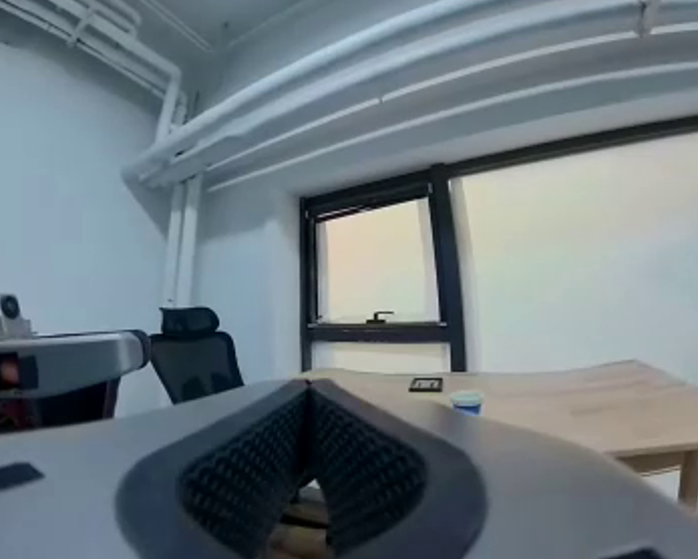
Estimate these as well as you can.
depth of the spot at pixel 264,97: 119 cm
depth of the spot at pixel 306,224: 197 cm
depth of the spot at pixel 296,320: 187 cm
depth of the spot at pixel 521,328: 146 cm
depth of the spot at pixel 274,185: 180 cm
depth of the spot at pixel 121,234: 183 cm
